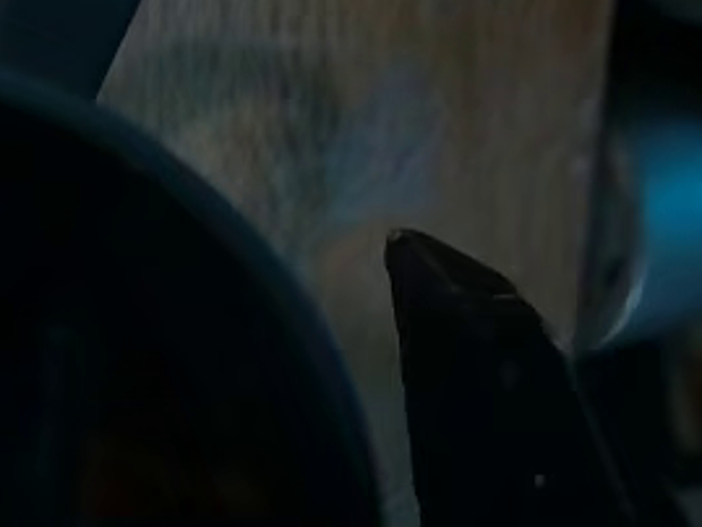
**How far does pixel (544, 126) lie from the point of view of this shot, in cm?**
18.5 cm

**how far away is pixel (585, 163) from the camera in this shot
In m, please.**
0.191 m

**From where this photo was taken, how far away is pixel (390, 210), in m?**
0.175 m

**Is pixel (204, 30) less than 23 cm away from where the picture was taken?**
yes

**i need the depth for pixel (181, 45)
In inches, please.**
6.0 in

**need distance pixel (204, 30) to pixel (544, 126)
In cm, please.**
6.3 cm

